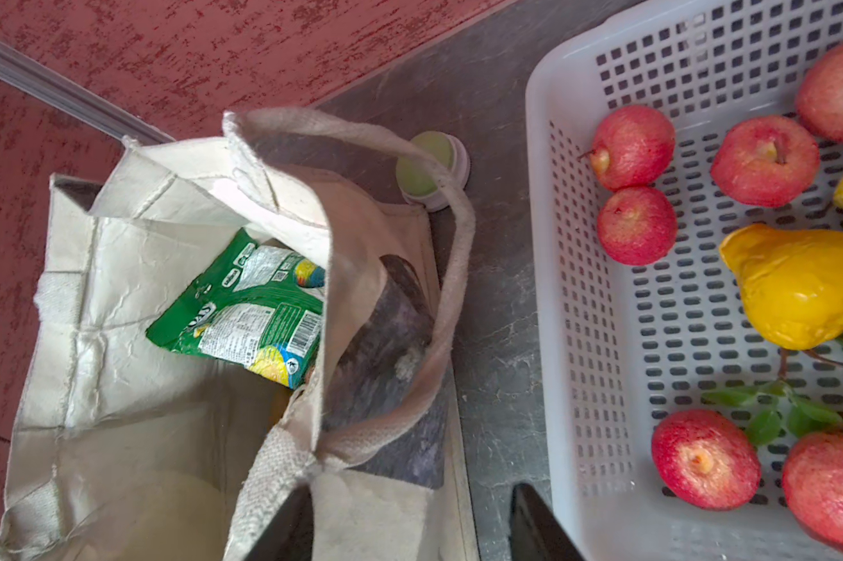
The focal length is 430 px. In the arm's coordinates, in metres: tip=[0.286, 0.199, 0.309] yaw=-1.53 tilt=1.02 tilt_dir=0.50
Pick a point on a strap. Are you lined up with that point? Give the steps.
Strap: pixel (350, 444)
Going straight down, the gripper lands at: (621, 476)
Gap right in the image ≈ -0.070 m
Gap up in the image ≈ 0.017 m
Image right, in the arm's axes = (cos(yaw), sin(yaw)) = (cos(-1.53), sin(-1.53)) = (0.041, -0.999)
Image up, in the arm's axes = (-sin(yaw), cos(yaw)) = (0.999, 0.041)
Move = gap right × image right + gap up × image up = -0.070 × (0.041, -0.999) + 0.017 × (0.999, 0.041) = (0.014, 0.071) m
Goal = tip + move = (0.286, 0.199) + (0.014, 0.071) = (0.300, 0.270) m
Distance to move = √(0.014² + 0.071²) = 0.072 m
Lined up (within 0.02 m)? 0.072 ≥ 0.02, so no
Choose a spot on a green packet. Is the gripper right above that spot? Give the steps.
Green packet: pixel (243, 316)
Going straight down, the gripper lands at: (621, 476)
Gap right in the image ≈ -0.246 m
Gap up in the image ≈ 0.116 m
Image right, in the arm's axes = (cos(yaw), sin(yaw)) = (cos(-1.53), sin(-1.53)) = (0.041, -0.999)
Image up, in the arm's axes = (-sin(yaw), cos(yaw)) = (0.999, 0.041)
Move = gap right × image right + gap up × image up = -0.246 × (0.041, -0.999) + 0.116 × (0.999, 0.041) = (0.106, 0.251) m
Goal = tip + move = (0.286, 0.199) + (0.106, 0.251) = (0.392, 0.450) m
Distance to move = √(0.106² + 0.251²) = 0.272 m
Lined up (within 0.02 m)? 0.272 ≥ 0.02, so no
